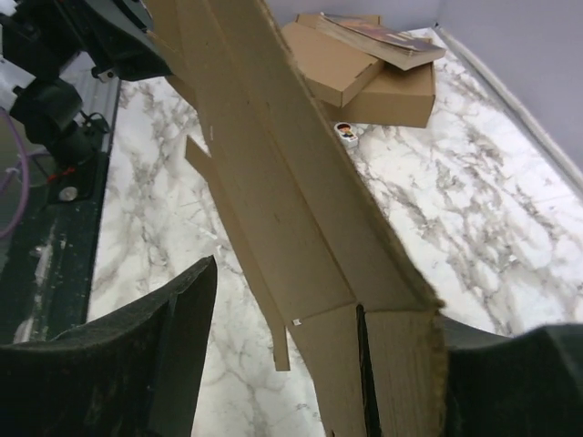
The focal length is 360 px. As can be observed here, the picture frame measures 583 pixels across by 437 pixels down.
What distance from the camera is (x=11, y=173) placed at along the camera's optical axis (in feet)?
2.009

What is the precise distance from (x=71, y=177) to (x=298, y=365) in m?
0.484

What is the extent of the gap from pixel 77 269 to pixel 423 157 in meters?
0.548

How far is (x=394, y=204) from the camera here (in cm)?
53.1

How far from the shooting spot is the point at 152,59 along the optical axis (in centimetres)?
33.1

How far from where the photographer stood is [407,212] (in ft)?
1.712

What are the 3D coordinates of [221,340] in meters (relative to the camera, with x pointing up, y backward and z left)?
(-0.144, -0.430, 0.086)

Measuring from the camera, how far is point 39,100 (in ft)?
1.632

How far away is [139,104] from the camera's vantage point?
716 mm

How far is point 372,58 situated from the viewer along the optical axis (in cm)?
59.1

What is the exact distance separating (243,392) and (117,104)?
0.616 meters

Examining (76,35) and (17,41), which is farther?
(17,41)

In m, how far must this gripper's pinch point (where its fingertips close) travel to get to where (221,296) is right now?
0.335

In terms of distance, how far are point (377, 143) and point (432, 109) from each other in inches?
5.50

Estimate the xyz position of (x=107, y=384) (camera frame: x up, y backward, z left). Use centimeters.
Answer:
(-2.8, -6.1, 3.2)

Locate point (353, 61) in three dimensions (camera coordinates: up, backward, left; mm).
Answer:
(262, -588, -100)

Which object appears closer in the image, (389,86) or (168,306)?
(168,306)

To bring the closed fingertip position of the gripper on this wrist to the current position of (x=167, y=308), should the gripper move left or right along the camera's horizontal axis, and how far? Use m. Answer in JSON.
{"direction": "left", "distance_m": 0.026}

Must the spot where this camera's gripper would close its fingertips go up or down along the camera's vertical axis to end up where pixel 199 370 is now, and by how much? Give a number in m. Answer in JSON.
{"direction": "down", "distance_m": 0.033}

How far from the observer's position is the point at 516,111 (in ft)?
2.099

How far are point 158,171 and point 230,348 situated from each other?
1.089ft

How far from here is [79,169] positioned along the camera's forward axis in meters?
0.606

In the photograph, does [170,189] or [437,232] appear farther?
[170,189]

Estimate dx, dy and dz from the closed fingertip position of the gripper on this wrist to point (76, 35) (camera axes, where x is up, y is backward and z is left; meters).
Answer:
(0.198, -0.195, 0.203)

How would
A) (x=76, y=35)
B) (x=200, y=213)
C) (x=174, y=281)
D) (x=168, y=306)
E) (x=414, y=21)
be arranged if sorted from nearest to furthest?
(x=168, y=306) → (x=174, y=281) → (x=76, y=35) → (x=200, y=213) → (x=414, y=21)

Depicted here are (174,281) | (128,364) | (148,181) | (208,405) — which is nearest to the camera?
(128,364)
